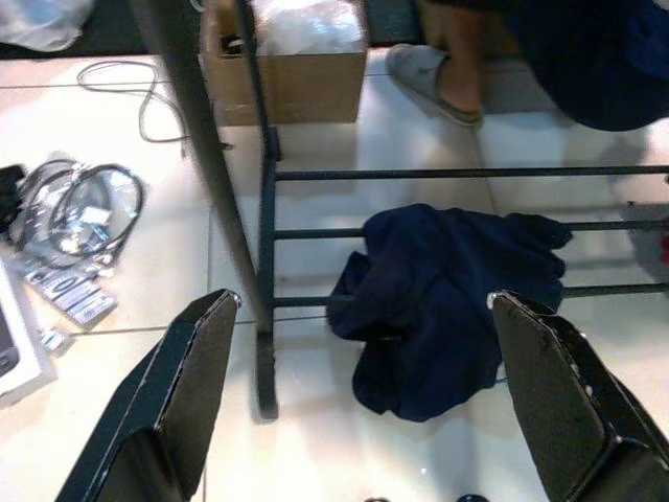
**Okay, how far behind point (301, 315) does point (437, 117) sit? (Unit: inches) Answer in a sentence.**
The extra depth of point (437, 117) over point (301, 315) is 7.0 inches.

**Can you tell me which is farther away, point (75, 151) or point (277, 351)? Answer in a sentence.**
Comparing point (75, 151) with point (277, 351), the object at greater depth is point (75, 151).

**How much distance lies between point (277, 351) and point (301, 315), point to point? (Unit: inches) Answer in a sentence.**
The 3D distance between point (277, 351) and point (301, 315) comes to 3.0 inches.

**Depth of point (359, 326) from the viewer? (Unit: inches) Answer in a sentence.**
Measured from the camera, point (359, 326) is 27.6 inches away.

